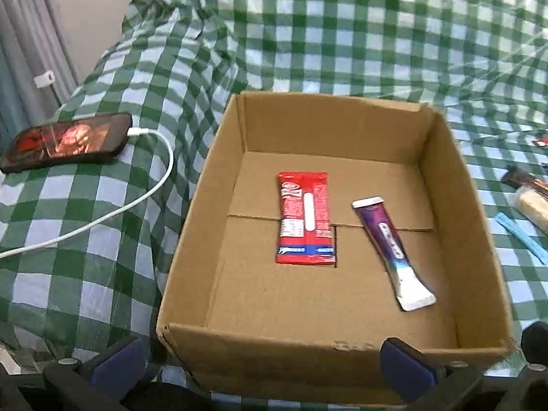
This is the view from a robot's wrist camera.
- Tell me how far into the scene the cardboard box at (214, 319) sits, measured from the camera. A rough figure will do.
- About 36 cm
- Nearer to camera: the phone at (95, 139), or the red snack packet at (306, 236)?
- The phone
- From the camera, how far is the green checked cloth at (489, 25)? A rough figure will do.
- About 52 cm
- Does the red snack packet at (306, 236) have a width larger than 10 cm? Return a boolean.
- False
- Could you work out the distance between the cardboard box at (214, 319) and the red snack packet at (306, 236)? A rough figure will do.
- About 14 cm
